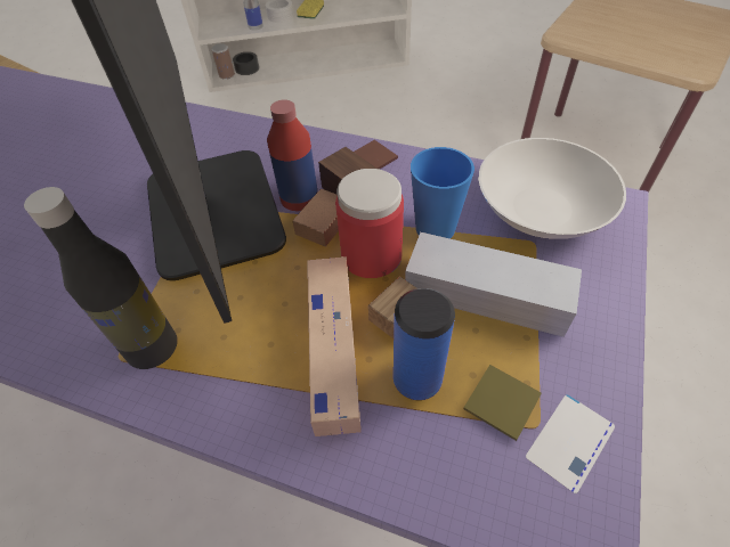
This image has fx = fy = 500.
Report the depth difference of the block at (497, 283) with respect to the bottle at (104, 283). Use cm.
Answer:
10.8
How long would a straight line from the bottle at (104, 283) to the card at (570, 443) be (cm)?
Answer:
46.9
Guess how far the box at (331, 350) is from the lens. Use cm.
Answer:
52.7
